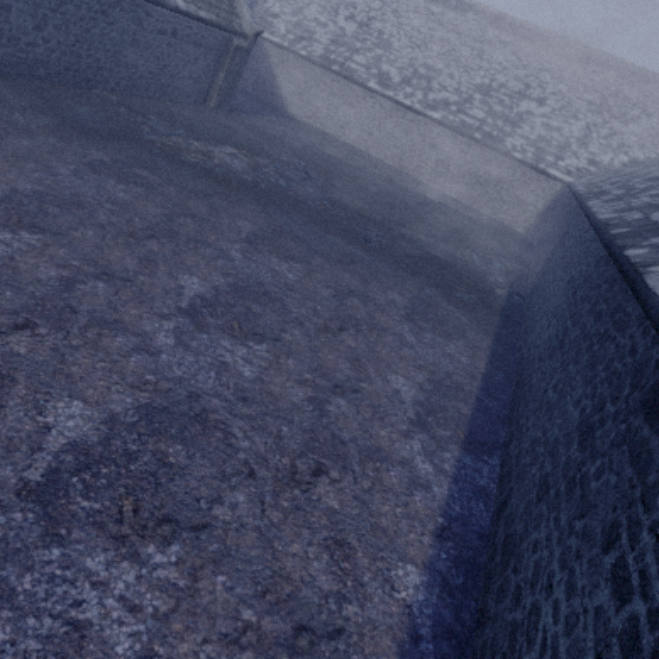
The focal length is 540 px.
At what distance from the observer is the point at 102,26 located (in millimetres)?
13311

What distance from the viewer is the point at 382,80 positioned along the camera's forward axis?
87.3ft

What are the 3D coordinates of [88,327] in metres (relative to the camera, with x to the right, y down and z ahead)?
(-2.65, -0.03, 5.71)

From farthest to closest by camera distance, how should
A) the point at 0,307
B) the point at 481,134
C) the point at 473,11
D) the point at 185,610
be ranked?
1. the point at 473,11
2. the point at 481,134
3. the point at 0,307
4. the point at 185,610

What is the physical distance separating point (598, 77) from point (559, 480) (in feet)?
95.5

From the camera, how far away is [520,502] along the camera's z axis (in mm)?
5787

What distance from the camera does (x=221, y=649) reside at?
3.73m

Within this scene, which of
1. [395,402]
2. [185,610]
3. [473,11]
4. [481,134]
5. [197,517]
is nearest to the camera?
[185,610]

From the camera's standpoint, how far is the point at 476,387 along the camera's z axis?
29.9 feet

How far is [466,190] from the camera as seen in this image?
26518 mm

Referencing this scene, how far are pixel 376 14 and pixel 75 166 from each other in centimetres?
2537

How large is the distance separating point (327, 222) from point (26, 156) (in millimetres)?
7014

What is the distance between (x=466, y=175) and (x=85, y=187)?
2123cm

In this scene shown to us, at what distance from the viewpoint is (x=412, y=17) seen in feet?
94.8

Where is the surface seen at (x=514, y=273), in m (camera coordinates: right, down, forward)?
(5.73, -1.86, 17.76)

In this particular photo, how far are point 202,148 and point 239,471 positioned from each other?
444 inches

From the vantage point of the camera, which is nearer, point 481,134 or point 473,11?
point 481,134

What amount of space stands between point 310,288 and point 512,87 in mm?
23054

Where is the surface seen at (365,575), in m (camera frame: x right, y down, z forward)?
(0.27, 2.03, 4.85)

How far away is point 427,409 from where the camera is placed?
7765 mm

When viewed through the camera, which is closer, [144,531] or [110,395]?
[144,531]

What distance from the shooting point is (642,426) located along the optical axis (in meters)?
4.25

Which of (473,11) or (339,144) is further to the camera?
(473,11)
